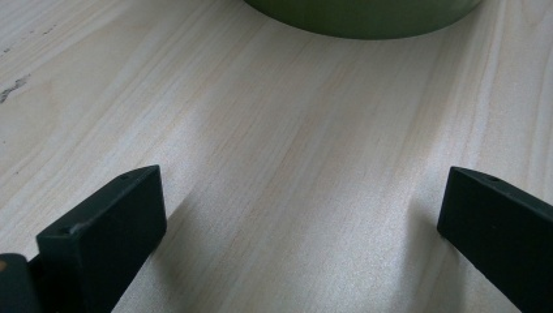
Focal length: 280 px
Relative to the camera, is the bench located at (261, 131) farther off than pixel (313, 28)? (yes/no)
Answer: No
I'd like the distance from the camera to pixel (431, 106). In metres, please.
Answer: That's 0.119 m.
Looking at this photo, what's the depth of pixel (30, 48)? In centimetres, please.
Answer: The depth is 13.4 cm.
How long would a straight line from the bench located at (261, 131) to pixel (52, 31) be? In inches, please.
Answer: approx 4.7 in
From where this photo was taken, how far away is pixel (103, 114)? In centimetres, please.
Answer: Looks like 11.6 cm.
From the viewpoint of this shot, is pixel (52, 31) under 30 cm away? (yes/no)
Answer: Yes
